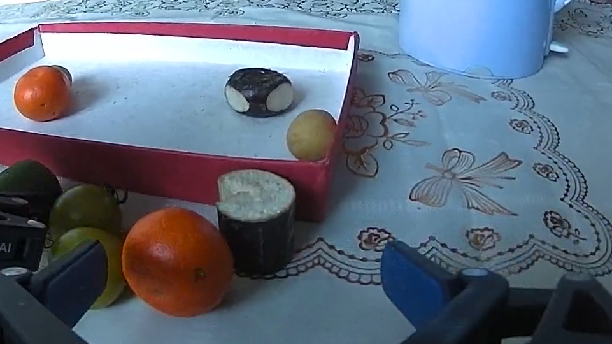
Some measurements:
Operator: To start with the rightmost of the two items in the image, which should the arm pick up, the orange near x=178, y=260 or the greenish fruit near x=86, y=205?
Robot: the orange
Operator: If someone said the orange near x=178, y=260 is to the right of the greenish fruit near x=86, y=205 in this photo, would they be right?
Robot: yes
Operator: If arms enter from the left and right edges of the photo and the nearer arm always does the grasp, should the right arm take the shallow red-rimmed tray near x=149, y=125?
Robot: no
